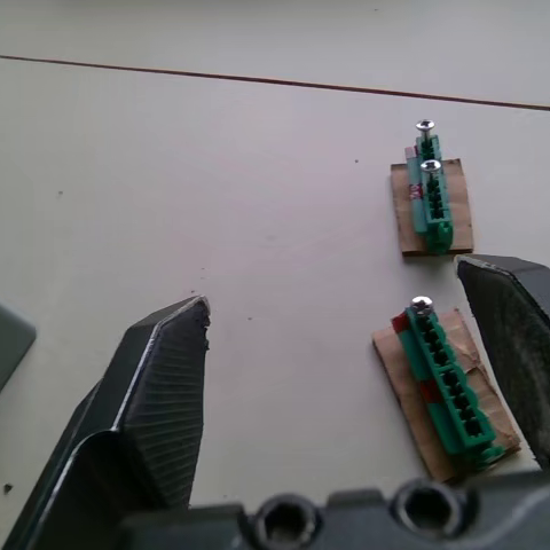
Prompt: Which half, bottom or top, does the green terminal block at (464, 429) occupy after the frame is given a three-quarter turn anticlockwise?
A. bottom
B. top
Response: A

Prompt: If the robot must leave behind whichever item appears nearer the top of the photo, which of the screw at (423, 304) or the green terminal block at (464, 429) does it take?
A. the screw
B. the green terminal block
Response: B

